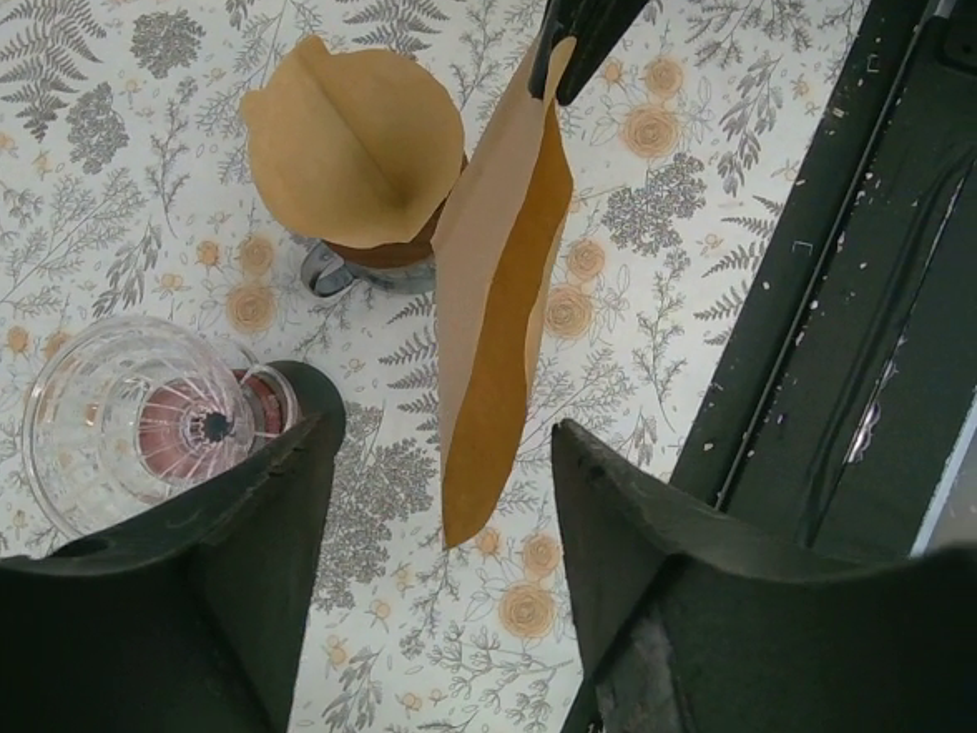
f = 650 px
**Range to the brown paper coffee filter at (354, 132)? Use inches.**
About 14.0in.

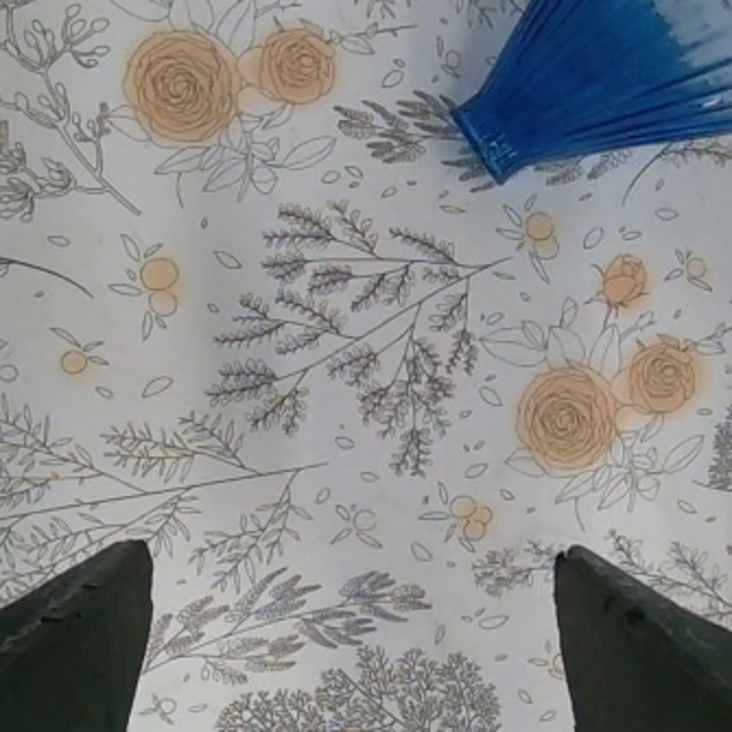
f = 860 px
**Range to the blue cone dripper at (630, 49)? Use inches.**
About 10.7in.

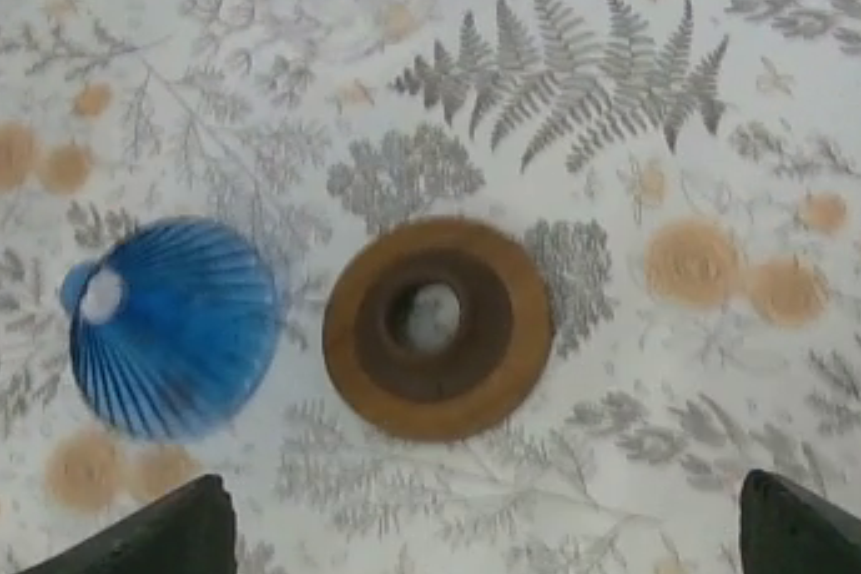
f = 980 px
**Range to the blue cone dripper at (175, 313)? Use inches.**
About 16.3in.

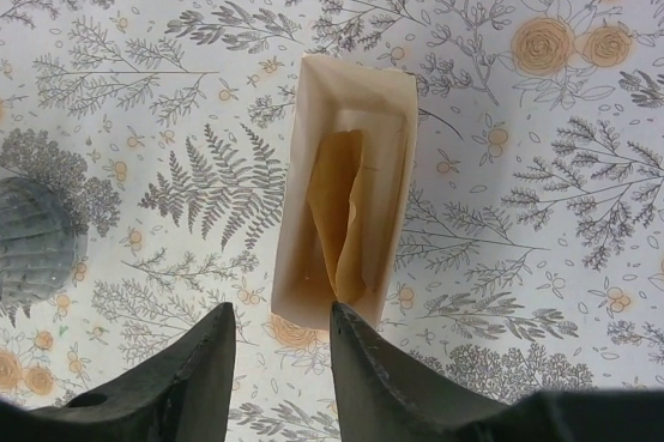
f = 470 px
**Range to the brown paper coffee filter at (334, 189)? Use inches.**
About 11.6in.

